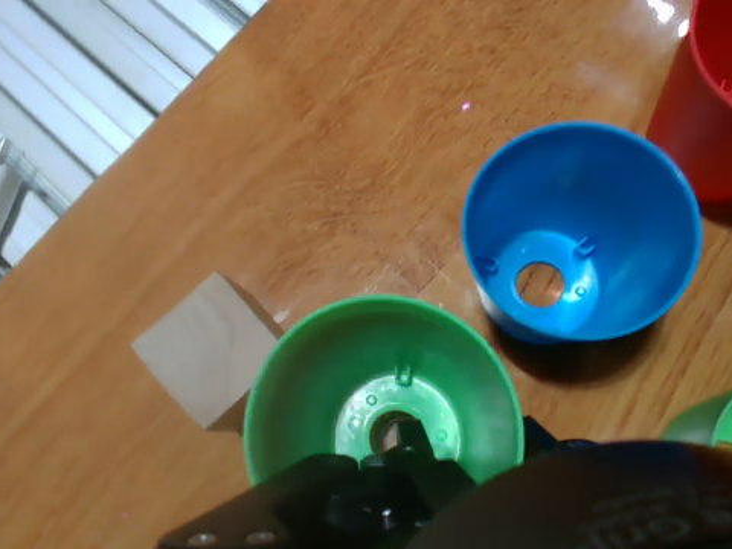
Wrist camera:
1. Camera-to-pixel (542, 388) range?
0.311 meters.
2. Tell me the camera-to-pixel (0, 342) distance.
0.343 meters.
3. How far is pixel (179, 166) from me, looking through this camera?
0.355 meters.
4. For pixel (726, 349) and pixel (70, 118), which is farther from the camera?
Pixel (70, 118).
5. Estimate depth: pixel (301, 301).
0.332 meters.
